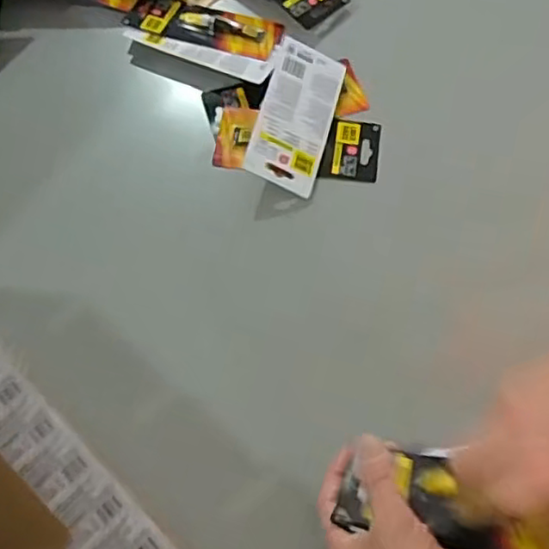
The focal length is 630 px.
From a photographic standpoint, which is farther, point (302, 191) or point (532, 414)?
point (302, 191)

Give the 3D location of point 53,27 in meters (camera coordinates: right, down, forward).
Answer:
(-0.230, -0.259, 0.671)

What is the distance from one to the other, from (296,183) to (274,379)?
0.577ft

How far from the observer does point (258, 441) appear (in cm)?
51.2

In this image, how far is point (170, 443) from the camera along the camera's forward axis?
0.50m

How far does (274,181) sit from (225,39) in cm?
18.1

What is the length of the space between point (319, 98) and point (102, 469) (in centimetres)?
38.1

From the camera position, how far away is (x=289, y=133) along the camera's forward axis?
0.58 metres

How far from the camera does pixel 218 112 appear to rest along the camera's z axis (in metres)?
0.62

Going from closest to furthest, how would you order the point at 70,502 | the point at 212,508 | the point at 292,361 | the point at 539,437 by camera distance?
1. the point at 539,437
2. the point at 70,502
3. the point at 212,508
4. the point at 292,361

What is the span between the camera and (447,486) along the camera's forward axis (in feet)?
1.36

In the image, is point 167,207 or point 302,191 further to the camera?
point 167,207

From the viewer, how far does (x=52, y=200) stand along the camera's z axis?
651 mm

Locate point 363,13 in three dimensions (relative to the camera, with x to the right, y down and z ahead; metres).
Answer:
(0.096, -0.281, 0.669)

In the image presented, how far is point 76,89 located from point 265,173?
233 mm

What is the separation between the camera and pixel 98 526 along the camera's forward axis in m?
0.43

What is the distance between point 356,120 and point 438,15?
0.18 m

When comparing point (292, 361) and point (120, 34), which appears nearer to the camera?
point (292, 361)

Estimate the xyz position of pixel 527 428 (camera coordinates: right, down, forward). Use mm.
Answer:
(135, 82, 331)

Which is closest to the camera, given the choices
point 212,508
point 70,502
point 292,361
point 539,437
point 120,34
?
point 539,437

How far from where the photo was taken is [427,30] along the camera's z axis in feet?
2.21

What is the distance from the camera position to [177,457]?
49.2cm

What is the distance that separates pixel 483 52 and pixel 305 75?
0.662 feet
